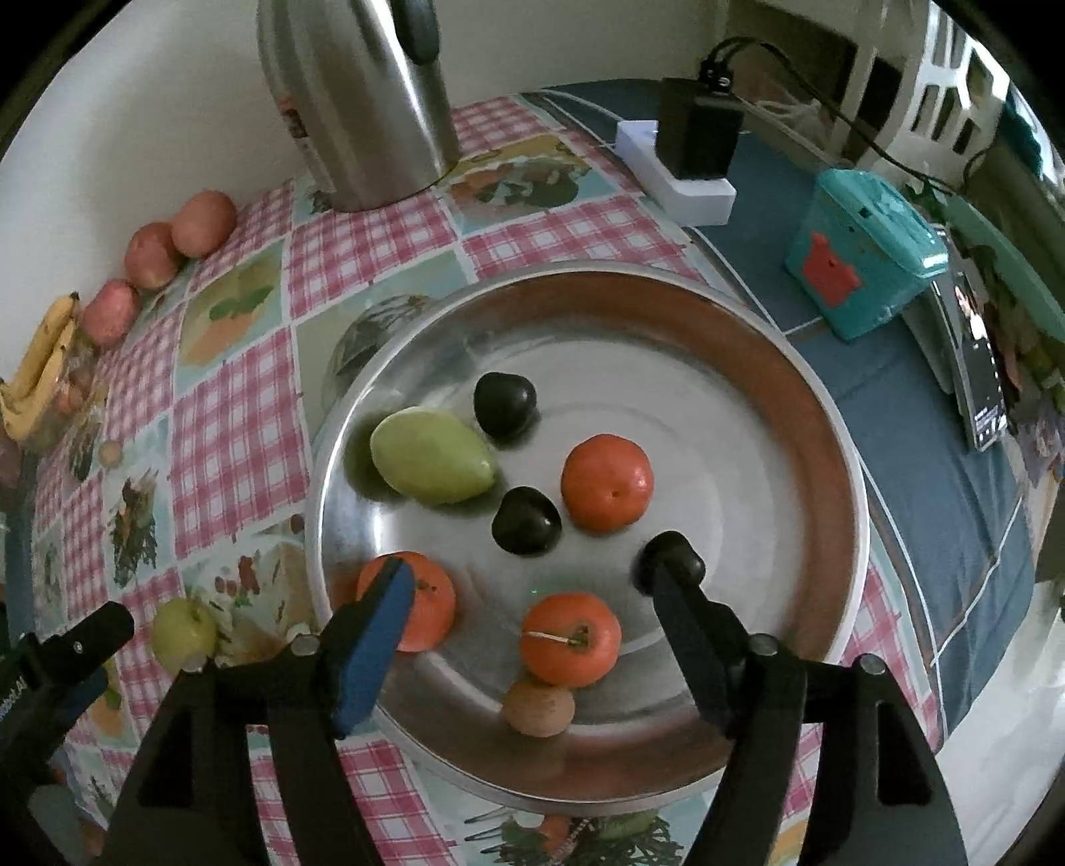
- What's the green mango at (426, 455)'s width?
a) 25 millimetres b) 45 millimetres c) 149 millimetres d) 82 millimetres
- b) 45 millimetres
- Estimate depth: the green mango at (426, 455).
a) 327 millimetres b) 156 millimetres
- b) 156 millimetres
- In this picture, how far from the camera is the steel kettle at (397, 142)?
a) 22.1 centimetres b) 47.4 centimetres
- a) 22.1 centimetres
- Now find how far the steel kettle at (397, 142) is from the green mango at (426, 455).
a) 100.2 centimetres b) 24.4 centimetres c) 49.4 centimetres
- b) 24.4 centimetres
